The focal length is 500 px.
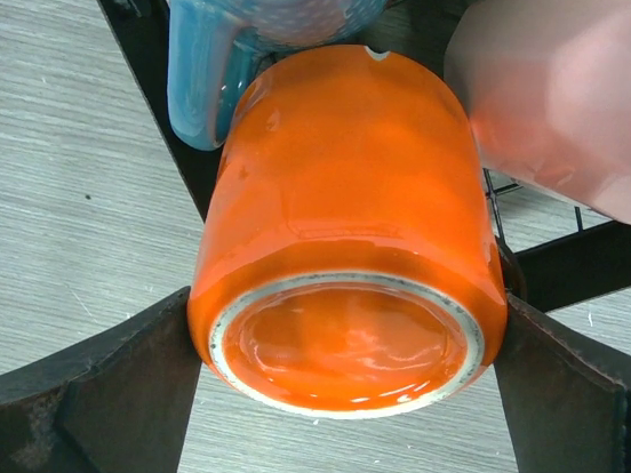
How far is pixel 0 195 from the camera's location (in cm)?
26.7

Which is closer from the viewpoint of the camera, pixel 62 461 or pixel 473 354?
pixel 62 461

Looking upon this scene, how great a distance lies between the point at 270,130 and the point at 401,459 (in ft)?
0.850

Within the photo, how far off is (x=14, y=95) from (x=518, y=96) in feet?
0.760

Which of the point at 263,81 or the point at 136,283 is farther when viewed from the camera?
the point at 136,283

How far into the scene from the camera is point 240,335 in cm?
11.8

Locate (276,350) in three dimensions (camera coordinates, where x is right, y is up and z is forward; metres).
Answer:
(-0.009, -0.029, 0.125)

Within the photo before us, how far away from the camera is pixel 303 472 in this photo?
32.2 cm

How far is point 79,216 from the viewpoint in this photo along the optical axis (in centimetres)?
26.7

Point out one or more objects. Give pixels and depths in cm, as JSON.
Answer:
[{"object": "pink cup", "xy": [622, 88], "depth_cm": 9.5}, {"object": "blue cup", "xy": [268, 8], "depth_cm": 11.5}, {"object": "orange cup", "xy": [348, 248], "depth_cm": 9.9}]

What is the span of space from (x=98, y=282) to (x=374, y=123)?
8.43 inches

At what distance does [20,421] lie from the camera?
68mm

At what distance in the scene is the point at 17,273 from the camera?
284mm

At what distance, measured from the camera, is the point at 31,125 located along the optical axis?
9.88 inches

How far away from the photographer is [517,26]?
129 millimetres

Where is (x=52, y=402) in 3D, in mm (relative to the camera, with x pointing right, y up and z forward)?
(-38, -24, 74)

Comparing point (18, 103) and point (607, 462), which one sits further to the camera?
point (18, 103)

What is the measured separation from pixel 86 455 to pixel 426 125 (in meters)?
0.103
